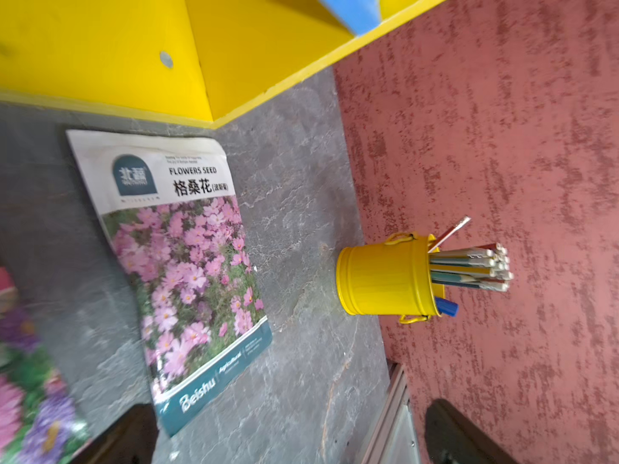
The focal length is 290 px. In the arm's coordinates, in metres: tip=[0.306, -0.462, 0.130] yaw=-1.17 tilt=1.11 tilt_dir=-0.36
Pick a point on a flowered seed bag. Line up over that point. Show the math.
Flowered seed bag: at (160, 183)
Going straight down, the gripper lands at: (121, 379)
Gap right in the image ≈ 0.006 m
Gap up in the image ≈ 0.112 m
Image right, in the arm's axes = (cos(yaw), sin(yaw)) = (cos(-1.17), sin(-1.17)) = (0.390, -0.921)
Image up, in the arm's axes = (-sin(yaw), cos(yaw)) = (0.921, 0.390)
Move = gap right · image right + gap up · image up = 0.006 · (0.390, -0.921) + 0.112 · (0.921, 0.390) = (0.105, 0.038) m
Goal = tip + move = (0.306, -0.462) + (0.105, 0.038) = (0.411, -0.424) m
Length of the move = √(0.105² + 0.038²) = 0.112 m
Already lined up (within 0.02 m)? 0.112 ≥ 0.02, so no
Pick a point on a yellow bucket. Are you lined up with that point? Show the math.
Yellow bucket: at (381, 273)
Going straight down, the gripper lands at: (121, 379)
Gap right in the image ≈ 0.261 m
Gap up in the image ≈ 0.085 m
Image right, in the arm's axes = (cos(yaw), sin(yaw)) = (cos(-1.17), sin(-1.17)) = (0.390, -0.921)
Image up, in the arm's axes = (-sin(yaw), cos(yaw)) = (0.921, 0.390)
Move = gap right · image right + gap up · image up = 0.261 · (0.390, -0.921) + 0.085 · (0.921, 0.390) = (0.180, -0.207) m
Goal = tip + move = (0.306, -0.462) + (0.180, -0.207) = (0.486, -0.669) m
Length of the move = √(0.180² + (-0.207)²) = 0.274 m
Lined up (within 0.02 m)? 0.274 ≥ 0.02, so no
